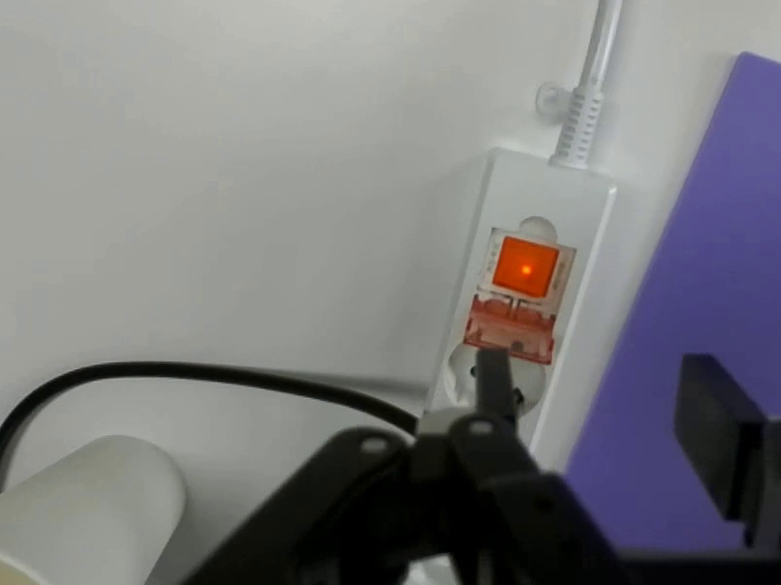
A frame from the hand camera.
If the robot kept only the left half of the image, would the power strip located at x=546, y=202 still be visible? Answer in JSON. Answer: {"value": "no"}
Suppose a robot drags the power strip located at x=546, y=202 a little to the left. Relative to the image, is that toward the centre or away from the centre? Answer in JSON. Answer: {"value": "toward the centre"}
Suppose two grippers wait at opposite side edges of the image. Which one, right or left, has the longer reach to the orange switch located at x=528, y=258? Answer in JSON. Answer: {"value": "left"}
